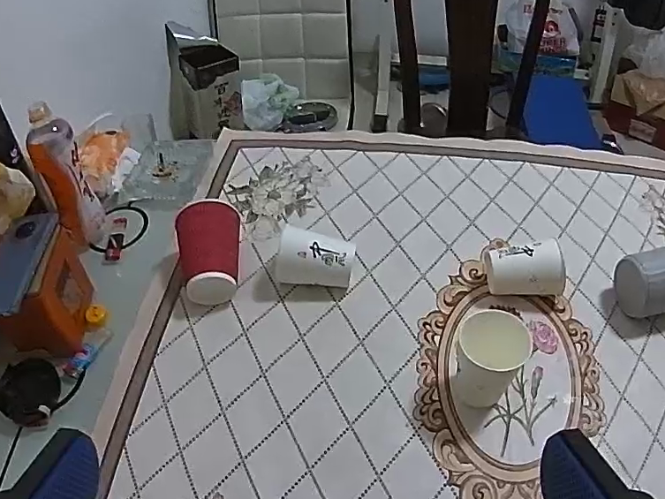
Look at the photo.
Q: Copying the photo's arrangement of the grey cup at pixel (659, 278) and the white printed cup at pixel (525, 265) onto a shelf, which side would the white printed cup at pixel (525, 265) occupy, right or left?
A: left
Q: Which side of the grey cup at pixel (659, 278), left or right from the camera's view, can a gripper come in from sideways with no risk of bumping the cream paper cup at pixel (491, 369)?
A: right
Q: A tight bounding box around the white printed cup at pixel (525, 265) must grow to also include the red cup at pixel (208, 252). Which side edge has to be pushed outward, the right or left one?
A: left
